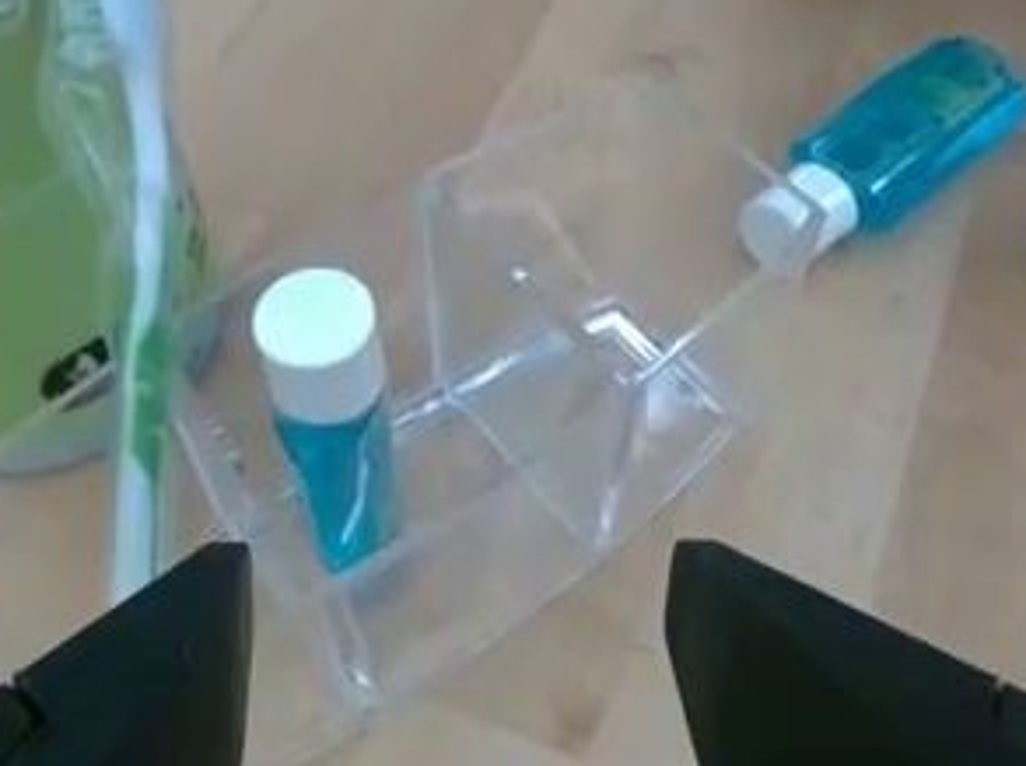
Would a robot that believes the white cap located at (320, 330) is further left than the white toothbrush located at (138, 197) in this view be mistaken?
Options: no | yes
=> yes
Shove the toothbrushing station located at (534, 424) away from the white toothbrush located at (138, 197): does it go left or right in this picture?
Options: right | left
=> right
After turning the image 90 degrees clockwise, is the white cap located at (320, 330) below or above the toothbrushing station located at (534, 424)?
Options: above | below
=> above
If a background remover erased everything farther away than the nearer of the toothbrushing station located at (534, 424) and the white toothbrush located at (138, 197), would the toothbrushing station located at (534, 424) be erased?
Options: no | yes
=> yes
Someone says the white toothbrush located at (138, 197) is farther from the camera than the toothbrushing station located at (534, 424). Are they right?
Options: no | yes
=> no
